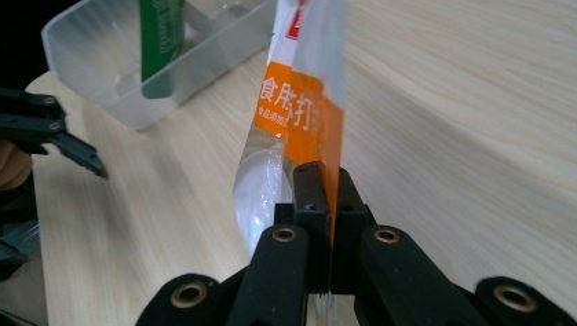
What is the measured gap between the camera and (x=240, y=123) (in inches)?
11.85

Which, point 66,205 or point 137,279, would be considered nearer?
point 137,279

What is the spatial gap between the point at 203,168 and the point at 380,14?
255 millimetres

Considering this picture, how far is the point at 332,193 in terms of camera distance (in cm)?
8.1

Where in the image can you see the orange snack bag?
(299,116)

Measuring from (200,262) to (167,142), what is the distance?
0.470 ft

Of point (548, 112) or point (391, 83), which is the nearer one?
point (548, 112)

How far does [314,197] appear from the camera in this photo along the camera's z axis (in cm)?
8.3

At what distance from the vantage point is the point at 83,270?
259 millimetres

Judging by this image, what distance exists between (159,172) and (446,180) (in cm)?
25.5

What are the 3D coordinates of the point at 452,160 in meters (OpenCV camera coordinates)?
(0.121, -0.002, 0.220)

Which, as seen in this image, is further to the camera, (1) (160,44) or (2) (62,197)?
(2) (62,197)

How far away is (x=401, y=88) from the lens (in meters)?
0.268

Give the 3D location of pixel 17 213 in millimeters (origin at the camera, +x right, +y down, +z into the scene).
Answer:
(-1003, 189, 1096)

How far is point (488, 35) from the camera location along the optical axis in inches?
10.75

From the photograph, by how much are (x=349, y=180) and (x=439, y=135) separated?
174 millimetres

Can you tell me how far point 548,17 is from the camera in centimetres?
26.5

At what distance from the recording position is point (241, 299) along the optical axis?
52mm
